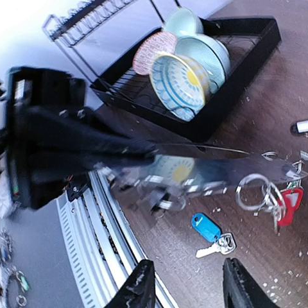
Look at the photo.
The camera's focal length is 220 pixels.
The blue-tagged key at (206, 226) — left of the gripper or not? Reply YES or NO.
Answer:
NO
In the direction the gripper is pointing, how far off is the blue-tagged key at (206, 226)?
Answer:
15.0 cm more.
